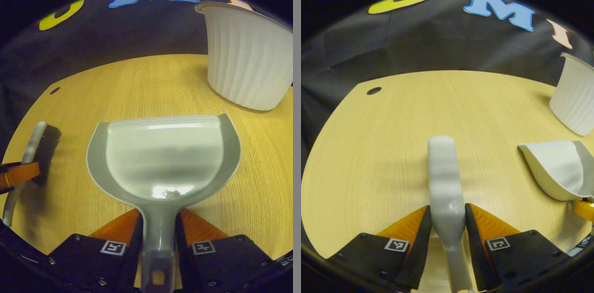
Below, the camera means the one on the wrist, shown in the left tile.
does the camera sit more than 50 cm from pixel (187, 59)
nope
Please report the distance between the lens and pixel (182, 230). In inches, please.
Relative to the camera, pixel (182, 230) sits at a depth of 3.3 in.
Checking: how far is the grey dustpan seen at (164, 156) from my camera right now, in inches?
The estimated depth of the grey dustpan seen at (164, 156) from the camera is 6.7 in.
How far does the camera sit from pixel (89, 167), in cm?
In this image, the depth of pixel (89, 167) is roughly 15.1 cm.
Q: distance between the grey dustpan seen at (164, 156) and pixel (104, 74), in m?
The grey dustpan seen at (164, 156) and pixel (104, 74) are 0.360 m apart.
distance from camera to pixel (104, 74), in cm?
The distance between the lens and pixel (104, 74) is 35.1 cm.
